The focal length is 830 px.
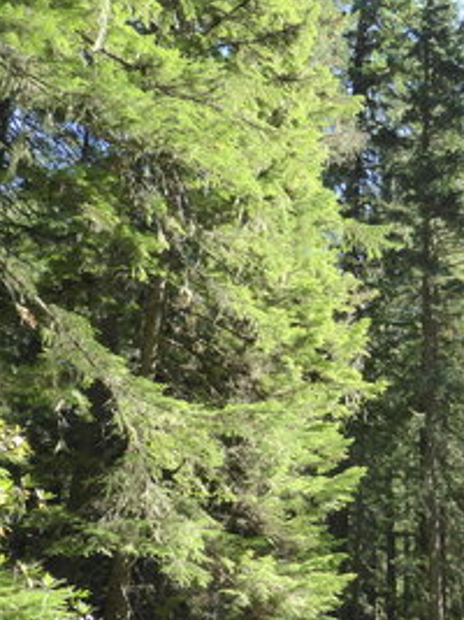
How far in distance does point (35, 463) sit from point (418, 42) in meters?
15.4

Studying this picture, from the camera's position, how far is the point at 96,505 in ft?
35.8

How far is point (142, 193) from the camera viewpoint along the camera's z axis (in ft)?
33.0

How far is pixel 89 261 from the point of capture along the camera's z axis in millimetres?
13094

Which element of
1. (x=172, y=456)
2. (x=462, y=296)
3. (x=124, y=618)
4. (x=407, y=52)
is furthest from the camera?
(x=407, y=52)

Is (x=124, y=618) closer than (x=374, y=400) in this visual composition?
Yes

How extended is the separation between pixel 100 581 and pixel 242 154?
695 centimetres

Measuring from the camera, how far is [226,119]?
33.9 feet

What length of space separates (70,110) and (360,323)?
9516 mm

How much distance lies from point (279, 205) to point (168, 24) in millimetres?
3023

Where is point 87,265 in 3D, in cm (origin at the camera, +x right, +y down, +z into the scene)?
(-213, -59, 1306)

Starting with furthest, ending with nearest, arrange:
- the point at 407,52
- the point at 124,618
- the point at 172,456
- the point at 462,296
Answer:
the point at 407,52 → the point at 462,296 → the point at 124,618 → the point at 172,456

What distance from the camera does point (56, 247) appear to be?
1271 cm

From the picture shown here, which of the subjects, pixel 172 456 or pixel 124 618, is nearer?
pixel 172 456

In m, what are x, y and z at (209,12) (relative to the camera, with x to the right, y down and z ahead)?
(-0.27, -4.51, 14.03)

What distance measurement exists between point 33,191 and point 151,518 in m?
4.68

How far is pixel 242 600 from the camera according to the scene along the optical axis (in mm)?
11873

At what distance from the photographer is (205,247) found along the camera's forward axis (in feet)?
41.6

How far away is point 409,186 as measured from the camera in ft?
67.4

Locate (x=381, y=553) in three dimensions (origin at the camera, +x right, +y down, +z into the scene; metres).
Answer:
(5.65, 9.24, 30.17)

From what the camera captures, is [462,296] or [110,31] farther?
[462,296]

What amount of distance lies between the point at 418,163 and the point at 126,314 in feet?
31.5

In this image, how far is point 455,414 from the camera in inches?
862
